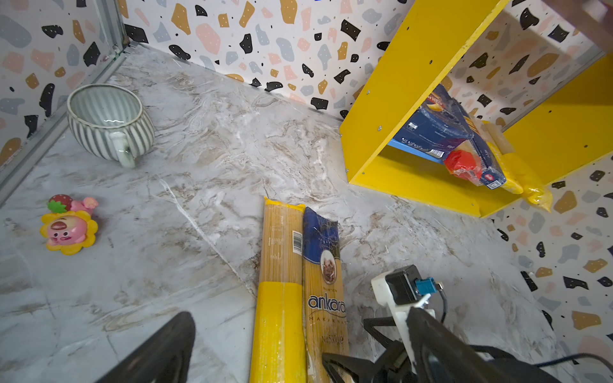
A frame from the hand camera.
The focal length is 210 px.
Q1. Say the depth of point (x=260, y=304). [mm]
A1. 310 millimeters

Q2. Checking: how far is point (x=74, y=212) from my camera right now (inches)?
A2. 10.7 inches

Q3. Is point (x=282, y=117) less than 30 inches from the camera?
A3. yep

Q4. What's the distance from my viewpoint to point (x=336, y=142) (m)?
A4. 0.611 meters

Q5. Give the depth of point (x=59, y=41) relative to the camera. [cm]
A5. 39.4 centimeters

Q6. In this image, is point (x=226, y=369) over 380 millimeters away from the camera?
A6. nope

